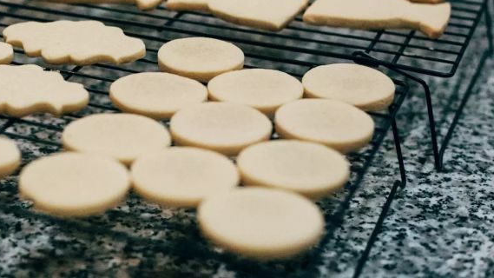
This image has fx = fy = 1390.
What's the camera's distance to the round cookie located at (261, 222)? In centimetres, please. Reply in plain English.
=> The camera is separated from the round cookie located at (261, 222) by 72.0cm.
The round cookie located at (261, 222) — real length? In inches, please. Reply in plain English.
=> The longest side of the round cookie located at (261, 222) is approximately 2.6in.
